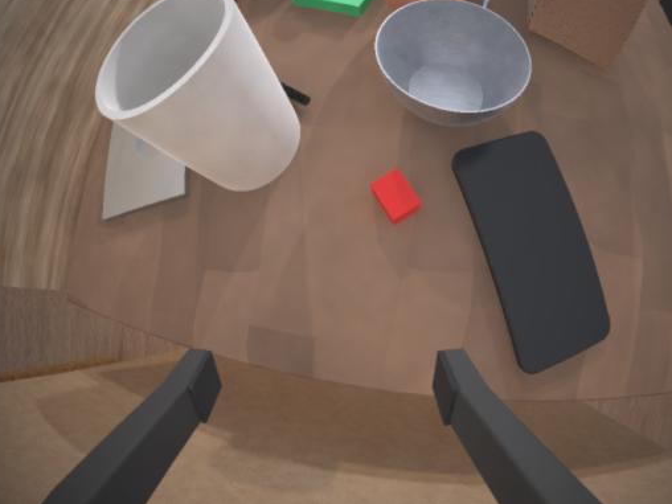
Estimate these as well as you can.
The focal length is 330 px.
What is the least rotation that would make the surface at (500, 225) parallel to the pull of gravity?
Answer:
About 90 deg
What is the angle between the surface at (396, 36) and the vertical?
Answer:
About 17 deg
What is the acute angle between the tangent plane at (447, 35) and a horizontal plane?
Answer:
About 65 deg
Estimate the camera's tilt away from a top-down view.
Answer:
About 13 deg
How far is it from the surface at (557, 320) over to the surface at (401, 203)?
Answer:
About 129 mm
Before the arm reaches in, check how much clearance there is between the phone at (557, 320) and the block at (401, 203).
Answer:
About 31 mm
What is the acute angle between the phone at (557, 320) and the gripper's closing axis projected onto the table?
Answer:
About 74 deg
